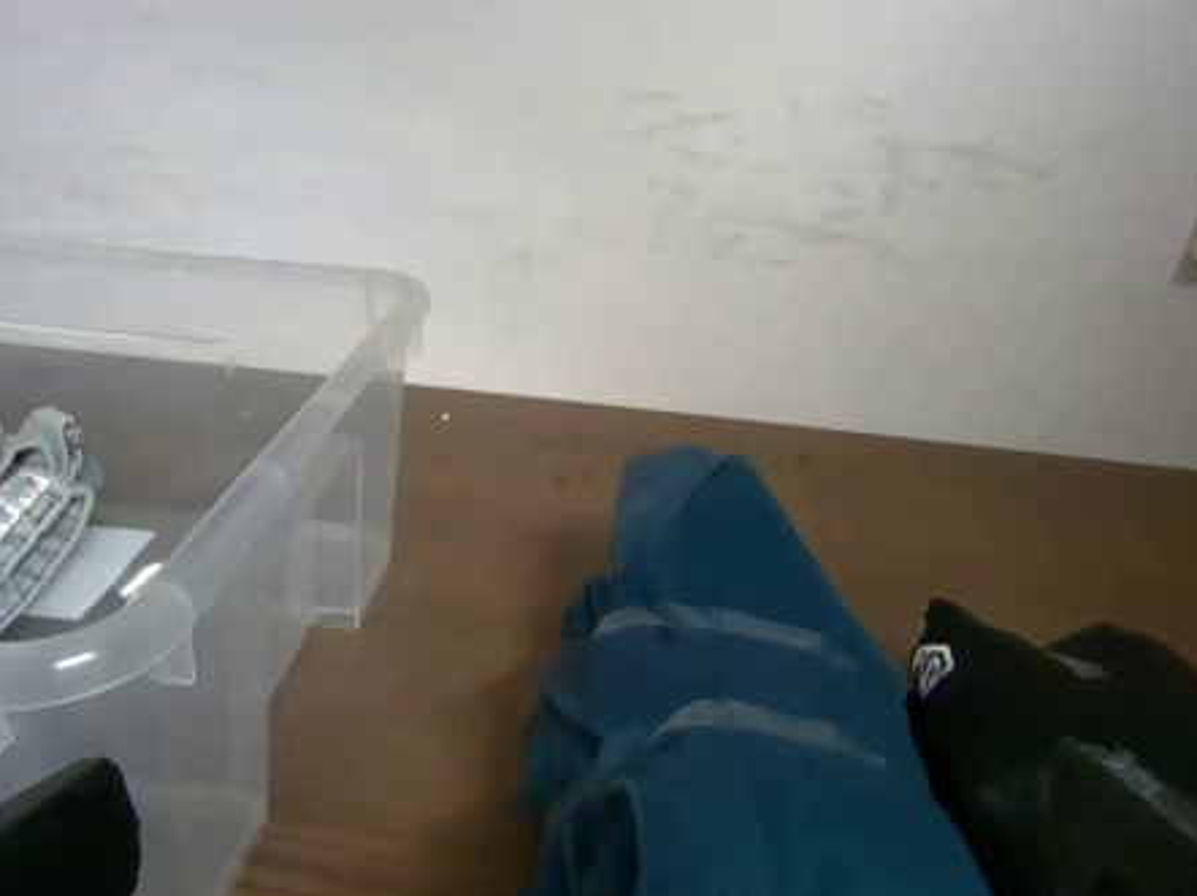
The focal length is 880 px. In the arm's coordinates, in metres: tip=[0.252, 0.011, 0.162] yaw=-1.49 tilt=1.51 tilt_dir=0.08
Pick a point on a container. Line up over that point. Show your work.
Container: at (220, 364)
Going straight down, the gripper lands: below the picture
Error right in the picture ≈ -0.159 m
Error up in the picture ≈ 0.331 m
Picture right, in the arm's axes = (cos(yaw), sin(yaw)) = (cos(-1.49), sin(-1.49)) = (0.081, -0.997)
Picture up, in the arm's axes = (-sin(yaw), cos(yaw)) = (0.997, 0.081)
Move = error right × picture right + error up × picture up = -0.159 × (0.081, -0.997) + 0.331 × (0.997, 0.081) = (0.317, 0.185) m
Goal = tip + move = (0.252, 0.011) + (0.317, 0.185) = (0.569, 0.196) m
Length of the move = √(0.317² + 0.185²) = 0.367 m
Lined up already (within 0.02 m)? 0.367 ≥ 0.02, so no
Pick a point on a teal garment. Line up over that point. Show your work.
Teal garment: at (756, 851)
Going straight down, the gripper lands: below the picture
Error right in the picture ≈ 0.052 m
Error up in the picture ≈ 0.070 m
Picture right, in the arm's axes = (cos(yaw), sin(yaw)) = (cos(-1.49), sin(-1.49)) = (0.081, -0.997)
Picture up, in the arm's axes = (-sin(yaw), cos(yaw)) = (0.997, 0.081)
Move = error right × picture right + error up × picture up = 0.052 × (0.081, -0.997) + 0.070 × (0.997, 0.081) = (0.074, -0.046) m
Goal = tip + move = (0.252, 0.011) + (0.074, -0.046) = (0.326, -0.035) m
Length of the move = √(0.074² + (-0.046)²) = 0.087 m
Lined up already (within 0.02 m)? 0.087 ≥ 0.02, so no
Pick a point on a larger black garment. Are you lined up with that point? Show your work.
Larger black garment: at (1098, 688)
Going straight down, the gripper lands: below the picture
Error right in the picture ≈ 0.197 m
Error up in the picture ≈ 0.171 m
Picture right, in the arm's axes = (cos(yaw), sin(yaw)) = (cos(-1.49), sin(-1.49)) = (0.081, -0.997)
Picture up, in the arm's axes = (-sin(yaw), cos(yaw)) = (0.997, 0.081)
Move = error right × picture right + error up × picture up = 0.197 × (0.081, -0.997) + 0.171 × (0.997, 0.081) = (0.186, -0.183) m
Goal = tip + move = (0.252, 0.011) + (0.186, -0.183) = (0.438, -0.172) m
Length of the move = √(0.186² + (-0.183)²) = 0.261 m
Lined up (within 0.02 m)? 0.261 ≥ 0.02, so no
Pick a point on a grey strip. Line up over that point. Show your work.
Grey strip: at (732, 715)
Going straight down, the gripper lands: below the picture
Error right in the picture ≈ 0.057 m
Error up in the picture ≈ 0.127 m
Picture right, in the arm's axes = (cos(yaw), sin(yaw)) = (cos(-1.49), sin(-1.49)) = (0.081, -0.997)
Picture up, in the arm's axes = (-sin(yaw), cos(yaw)) = (0.997, 0.081)
Move = error right × picture right + error up × picture up = 0.057 × (0.081, -0.997) + 0.127 × (0.997, 0.081) = (0.131, -0.047) m
Goal = tip + move = (0.252, 0.011) + (0.131, -0.047) = (0.383, -0.036) m
Length of the move = √(0.131² + (-0.047)²) = 0.139 m
Lined up already (within 0.02 m)? 0.139 ≥ 0.02, so no
